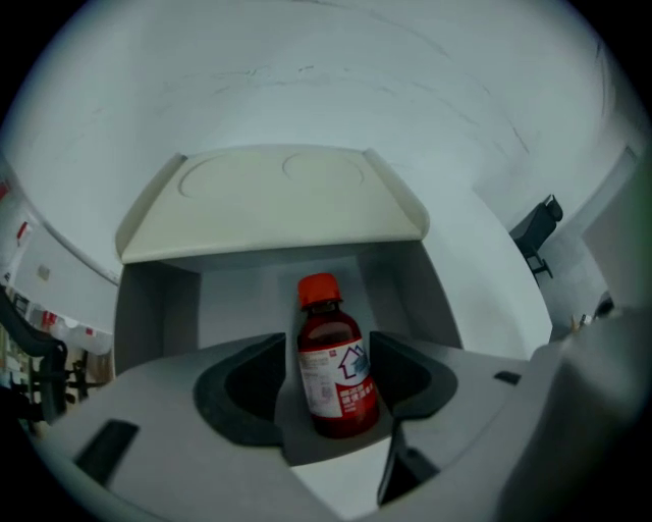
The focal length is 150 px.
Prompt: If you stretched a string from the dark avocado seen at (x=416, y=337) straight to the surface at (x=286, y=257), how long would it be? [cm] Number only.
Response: Not in frame

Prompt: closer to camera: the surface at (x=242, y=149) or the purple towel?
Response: Purple towel not visible

Prompt: how far away is the small dark-red bottle from the camera in this shot
[cm] Number only.
Response: 7.2

